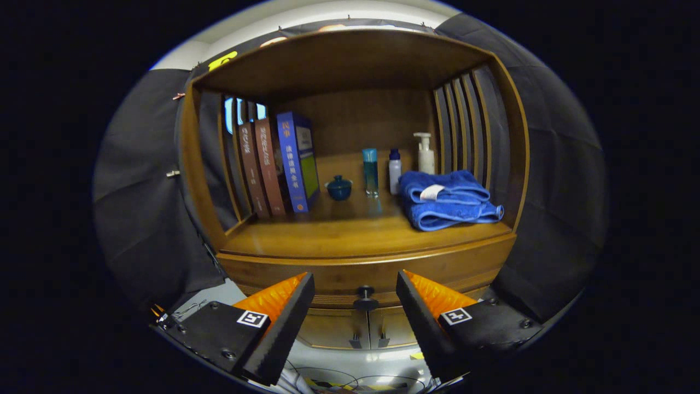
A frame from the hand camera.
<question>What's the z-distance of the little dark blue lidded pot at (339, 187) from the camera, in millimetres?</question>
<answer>I'd say 493 mm.</answer>
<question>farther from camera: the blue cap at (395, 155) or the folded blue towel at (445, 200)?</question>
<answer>the blue cap</answer>
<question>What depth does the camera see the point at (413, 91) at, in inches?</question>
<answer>Roughly 18.2 in from the viewpoint.</answer>
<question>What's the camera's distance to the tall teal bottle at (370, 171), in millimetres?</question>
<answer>I'd say 487 mm.</answer>
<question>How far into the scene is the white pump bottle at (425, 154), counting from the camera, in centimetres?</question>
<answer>About 45.7 cm.</answer>
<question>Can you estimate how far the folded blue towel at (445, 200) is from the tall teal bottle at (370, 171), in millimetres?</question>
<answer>That's roughly 234 mm.</answer>
